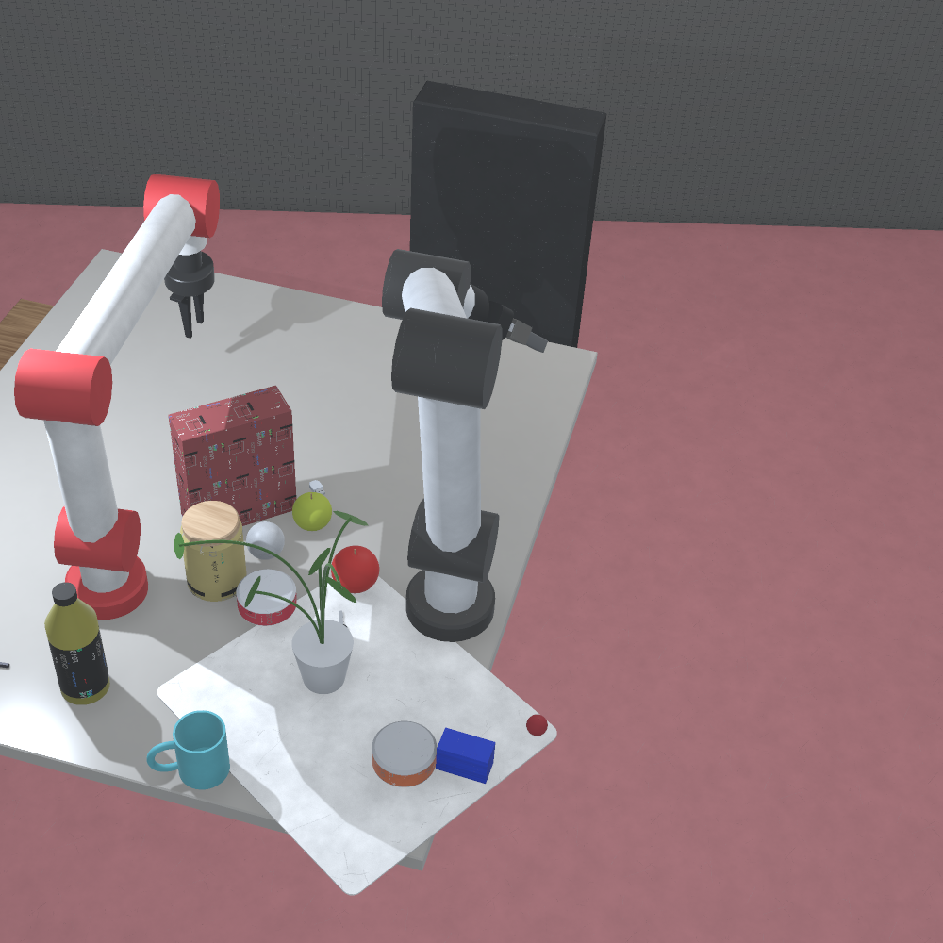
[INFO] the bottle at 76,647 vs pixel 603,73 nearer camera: the bottle at 76,647
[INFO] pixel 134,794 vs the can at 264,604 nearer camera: the can at 264,604
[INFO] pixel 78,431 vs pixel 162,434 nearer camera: pixel 78,431
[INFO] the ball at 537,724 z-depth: 1.88m
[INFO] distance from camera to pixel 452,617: 2.00m
